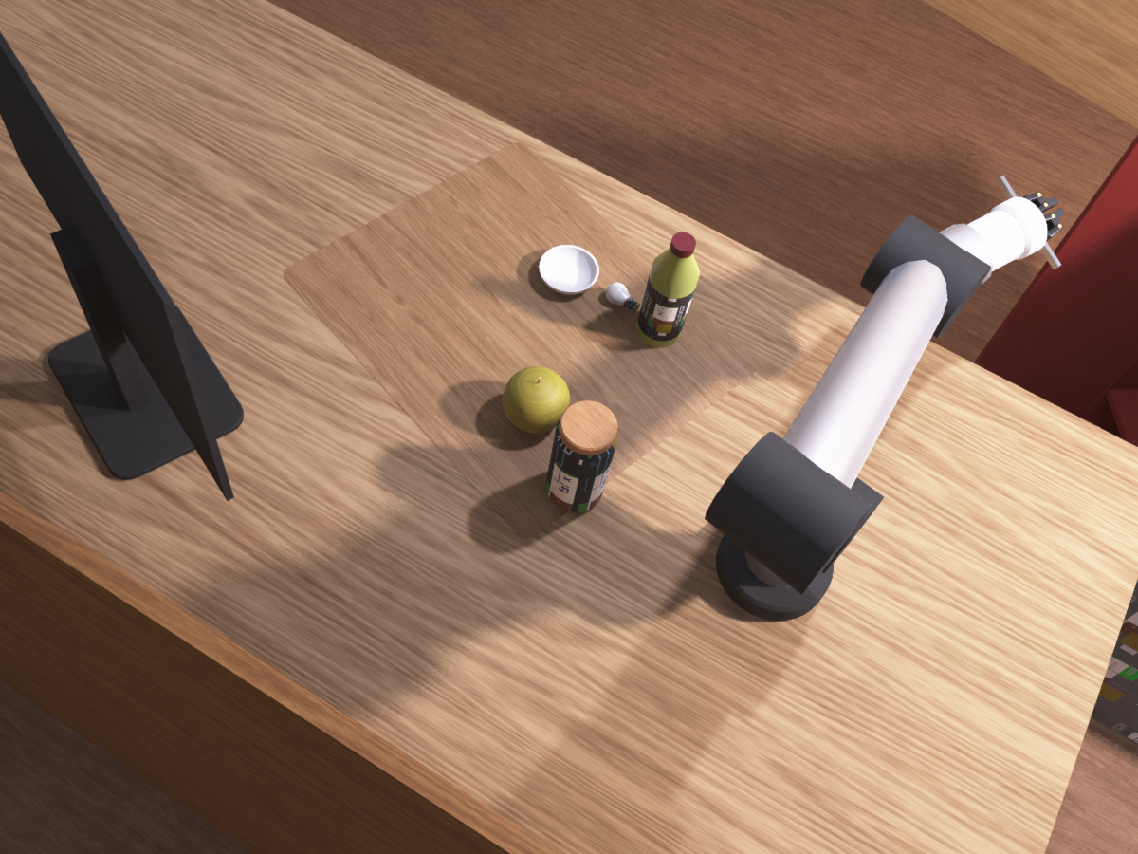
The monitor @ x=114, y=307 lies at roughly 4 ft from the camera.
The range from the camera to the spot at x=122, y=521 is 4 ft.
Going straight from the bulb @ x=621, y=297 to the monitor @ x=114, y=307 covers 2 ft.
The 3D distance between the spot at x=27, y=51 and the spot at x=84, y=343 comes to 2 ft.
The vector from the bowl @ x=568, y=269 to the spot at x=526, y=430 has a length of 1 ft.
